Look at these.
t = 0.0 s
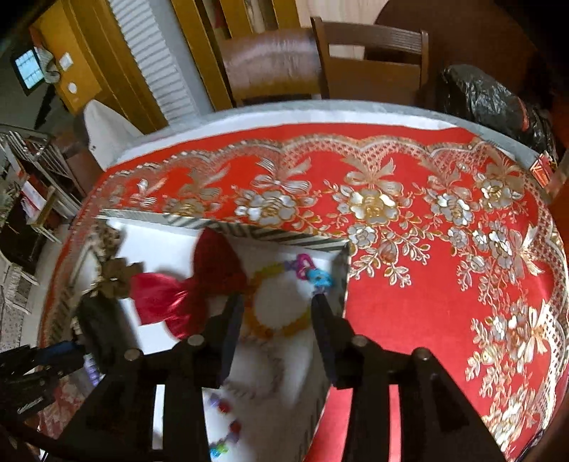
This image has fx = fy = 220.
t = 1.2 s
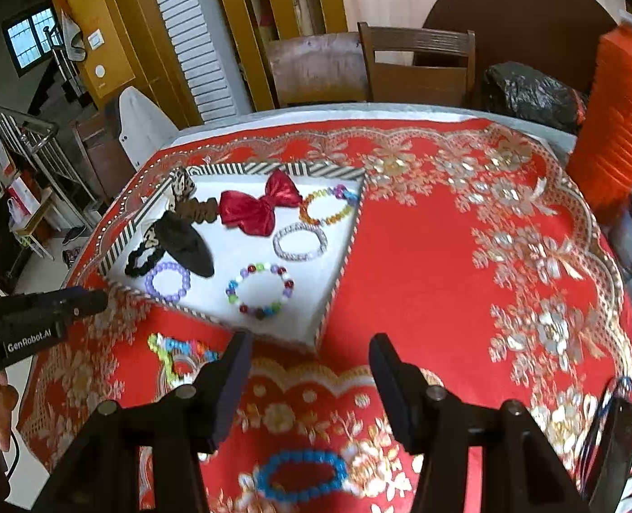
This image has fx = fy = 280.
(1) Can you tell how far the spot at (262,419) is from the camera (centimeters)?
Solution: 20.4
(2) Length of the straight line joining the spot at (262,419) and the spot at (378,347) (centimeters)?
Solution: 15.8
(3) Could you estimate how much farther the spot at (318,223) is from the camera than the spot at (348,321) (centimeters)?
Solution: 7.3
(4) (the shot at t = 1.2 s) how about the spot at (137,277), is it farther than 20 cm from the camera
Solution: Yes.
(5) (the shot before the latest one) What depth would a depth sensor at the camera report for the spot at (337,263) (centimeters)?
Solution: 17.0
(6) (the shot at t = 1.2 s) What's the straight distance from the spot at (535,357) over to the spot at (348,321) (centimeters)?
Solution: 19.5
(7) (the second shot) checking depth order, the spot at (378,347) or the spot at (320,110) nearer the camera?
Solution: spot at (378,347)
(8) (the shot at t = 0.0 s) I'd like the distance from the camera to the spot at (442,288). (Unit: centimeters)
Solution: 15.1
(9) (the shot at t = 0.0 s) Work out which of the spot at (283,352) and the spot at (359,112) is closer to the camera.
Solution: spot at (283,352)
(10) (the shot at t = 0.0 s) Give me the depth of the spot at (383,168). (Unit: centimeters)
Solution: 23.0
